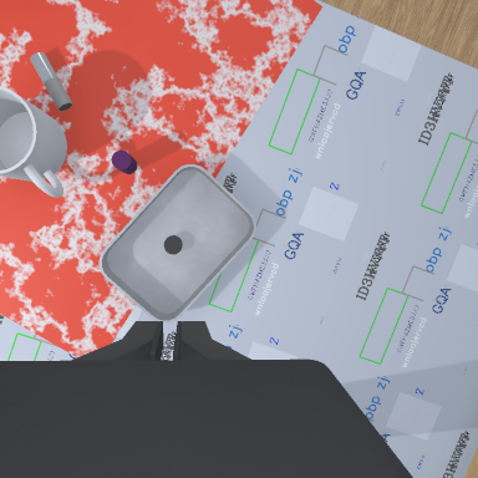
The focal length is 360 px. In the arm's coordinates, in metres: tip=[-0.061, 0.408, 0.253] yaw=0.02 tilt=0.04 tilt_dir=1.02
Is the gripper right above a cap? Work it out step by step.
Cap: at (173, 244)
Going straight down, the gripper lands at: (181, 249)
Offset right in the picture ≈ -0.009 m
Offset up in the picture ≈ 0.007 m
Picture right, in the arm's axes = (cos(yaw), sin(yaw)) = (cos(0.02), sin(0.02)) = (1.000, 0.020)
Picture up, in the arm's axes = (-sin(yaw), cos(yaw)) = (-0.020, 1.000)
Move = offset right × picture right + offset up × picture up = -0.009 × (1.000, 0.020) + 0.007 × (-0.020, 1.000) = (-0.009, 0.007) m
Target = tip + move = (-0.061, 0.408) + (-0.009, 0.007) = (-0.070, 0.415) m
Length of the move = √((-0.009)² + 0.007²) = 0.011 m
Lined up (within 0.02 m)? 0.011 < 0.02, so yes
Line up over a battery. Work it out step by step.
Battery: at (51, 81)
Going straight down, the gripper lands at: (181, 249)
Offset right in the picture ≈ -0.151 m
Offset up in the picture ≈ 0.198 m
Picture right, in the arm's axes = (cos(yaw), sin(yaw)) = (cos(0.02), sin(0.02)) = (1.000, 0.020)
Picture up, in the arm's axes = (-sin(yaw), cos(yaw)) = (-0.020, 1.000)
Move = offset right × picture right + offset up × picture up = -0.151 × (1.000, 0.020) + 0.198 × (-0.020, 1.000) = (-0.155, 0.195) m
Target = tip + move = (-0.061, 0.408) + (-0.155, 0.195) = (-0.216, 0.603) m
Length of the move = √((-0.155)² + 0.195²) = 0.249 m
Lined up before the move (within 0.02 m)? 0.249 ≥ 0.02, so no
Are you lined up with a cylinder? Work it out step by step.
Cylinder: at (123, 162)
Going straight down, the gripper lands at: (181, 249)
Offset right in the picture ≈ -0.063 m
Offset up in the picture ≈ 0.102 m
Picture right, in the arm's axes = (cos(yaw), sin(yaw)) = (cos(0.02), sin(0.02)) = (1.000, 0.020)
Picture up, in the arm's axes = (-sin(yaw), cos(yaw)) = (-0.020, 1.000)
Move = offset right × picture right + offset up × picture up = -0.063 × (1.000, 0.020) + 0.102 × (-0.020, 1.000) = (-0.065, 0.101) m
Target = tip + move = (-0.061, 0.408) + (-0.065, 0.101) = (-0.126, 0.509) m
Length of the move = √((-0.065)² + 0.101²) = 0.120 m
Lined up (within 0.02 m)? 0.120 ≥ 0.02, so no
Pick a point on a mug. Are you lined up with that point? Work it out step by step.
Mug: at (6, 137)
Going straight down, the gripper lands at: (181, 249)
Offset right in the picture ≈ -0.211 m
Offset up in the picture ≈ 0.136 m
Picture right, in the arm's axes = (cos(yaw), sin(yaw)) = (cos(0.02), sin(0.02)) = (1.000, 0.020)
Picture up, in the arm's axes = (-sin(yaw), cos(yaw)) = (-0.020, 1.000)
Move = offset right × picture right + offset up × picture up = -0.211 × (1.000, 0.020) + 0.136 × (-0.020, 1.000) = (-0.214, 0.132) m
Target = tip + move = (-0.061, 0.408) + (-0.214, 0.132) = (-0.275, 0.540) m
Length of the move = √((-0.214)² + 0.132²) = 0.251 m
Lined up (within 0.02 m)? 0.251 ≥ 0.02, so no
